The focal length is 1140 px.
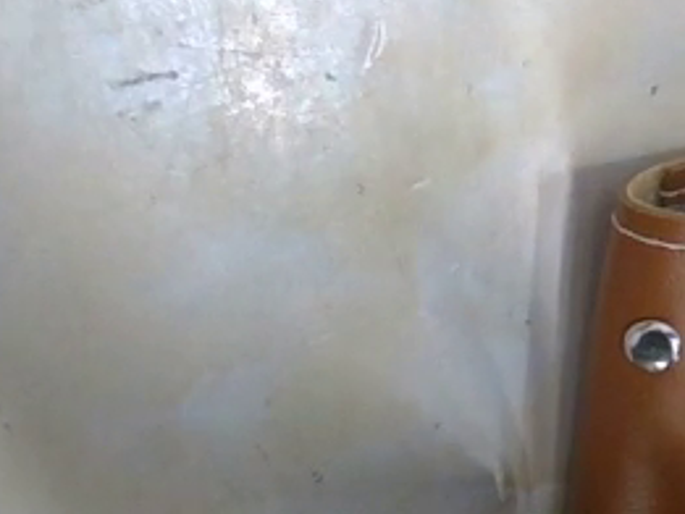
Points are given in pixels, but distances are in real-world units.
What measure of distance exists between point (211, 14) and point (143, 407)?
3.8 centimetres

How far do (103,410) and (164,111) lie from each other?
0.095ft

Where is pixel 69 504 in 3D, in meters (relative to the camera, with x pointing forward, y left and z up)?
(0.116, 0.026, -0.024)

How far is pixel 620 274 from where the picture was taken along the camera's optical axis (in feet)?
0.422

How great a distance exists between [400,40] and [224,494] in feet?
0.165

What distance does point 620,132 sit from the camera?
5.22 inches

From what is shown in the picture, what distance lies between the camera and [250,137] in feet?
0.370

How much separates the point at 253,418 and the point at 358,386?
0.040 ft

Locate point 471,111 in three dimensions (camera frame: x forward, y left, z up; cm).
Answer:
(12.3, -1.4, 1.5)

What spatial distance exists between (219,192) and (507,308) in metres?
0.038

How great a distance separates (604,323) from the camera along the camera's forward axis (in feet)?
0.433

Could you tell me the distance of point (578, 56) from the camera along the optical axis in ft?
0.415

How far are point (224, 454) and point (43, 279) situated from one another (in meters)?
0.027

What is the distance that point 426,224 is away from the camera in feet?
0.409

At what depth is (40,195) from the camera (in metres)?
0.106

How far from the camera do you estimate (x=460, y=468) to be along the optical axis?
0.455 ft

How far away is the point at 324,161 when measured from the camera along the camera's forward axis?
0.117m

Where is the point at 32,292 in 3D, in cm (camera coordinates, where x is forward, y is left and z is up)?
(10.8, 2.6, -0.4)
